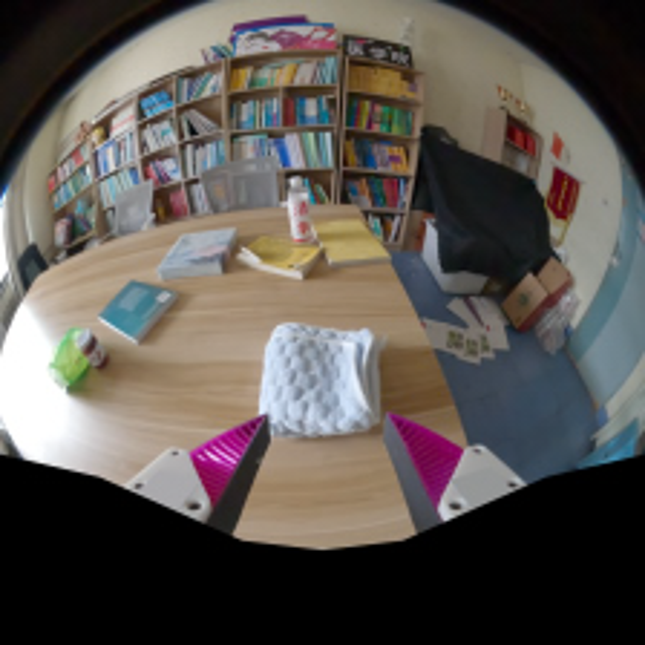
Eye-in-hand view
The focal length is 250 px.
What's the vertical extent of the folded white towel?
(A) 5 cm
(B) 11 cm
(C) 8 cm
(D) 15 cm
(C) 8 cm

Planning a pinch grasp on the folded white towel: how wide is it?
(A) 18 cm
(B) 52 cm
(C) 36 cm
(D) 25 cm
(A) 18 cm

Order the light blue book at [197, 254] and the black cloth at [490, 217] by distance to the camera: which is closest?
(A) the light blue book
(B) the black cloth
(A) the light blue book

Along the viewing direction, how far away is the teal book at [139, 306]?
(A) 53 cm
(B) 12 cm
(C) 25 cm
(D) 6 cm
(A) 53 cm

